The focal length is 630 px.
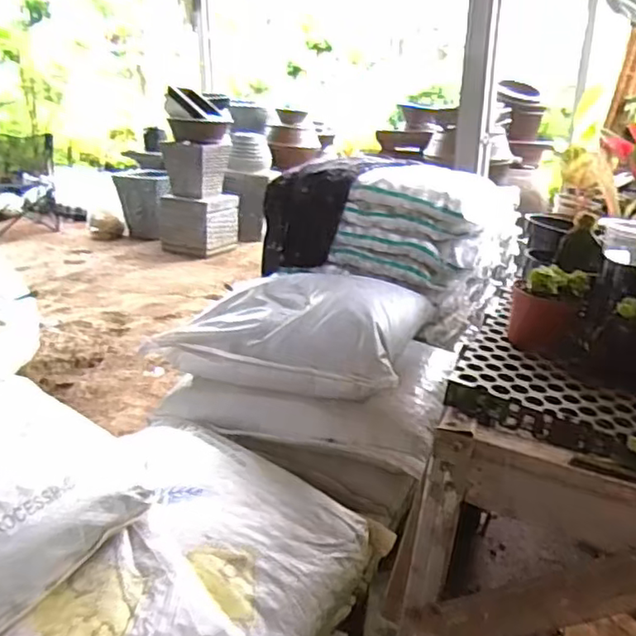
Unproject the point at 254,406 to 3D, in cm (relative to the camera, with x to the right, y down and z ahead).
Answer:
(-10.7, 14.9, 107.4)

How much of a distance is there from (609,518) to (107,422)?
136.8 centimetres

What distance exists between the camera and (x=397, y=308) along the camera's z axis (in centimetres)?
111.5

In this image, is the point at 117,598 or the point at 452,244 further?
the point at 452,244

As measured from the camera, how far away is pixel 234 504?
817mm

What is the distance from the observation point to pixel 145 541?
2.249 ft

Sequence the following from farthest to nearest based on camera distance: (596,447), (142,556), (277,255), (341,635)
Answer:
(277,255)
(341,635)
(142,556)
(596,447)

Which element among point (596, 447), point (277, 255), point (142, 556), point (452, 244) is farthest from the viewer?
point (277, 255)

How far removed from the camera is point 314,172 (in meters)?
1.38

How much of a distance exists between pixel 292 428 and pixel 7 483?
524mm

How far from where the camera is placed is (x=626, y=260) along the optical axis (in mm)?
711

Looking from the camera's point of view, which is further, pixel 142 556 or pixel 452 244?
pixel 452 244

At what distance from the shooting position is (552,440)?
1.951 feet

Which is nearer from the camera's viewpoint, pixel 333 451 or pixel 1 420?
pixel 1 420

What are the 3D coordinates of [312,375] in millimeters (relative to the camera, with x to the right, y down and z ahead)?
(-8, 93, 1035)

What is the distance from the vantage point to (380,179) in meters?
1.28

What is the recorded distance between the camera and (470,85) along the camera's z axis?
1.73 metres

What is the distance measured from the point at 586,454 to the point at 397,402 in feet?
1.57

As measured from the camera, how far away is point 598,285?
0.72 m

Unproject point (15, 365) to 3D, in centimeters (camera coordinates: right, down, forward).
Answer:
(-33.0, 5.1, 70.2)

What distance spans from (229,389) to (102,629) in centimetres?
53.8

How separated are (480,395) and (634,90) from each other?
137.7 centimetres

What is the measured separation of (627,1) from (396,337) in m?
0.86
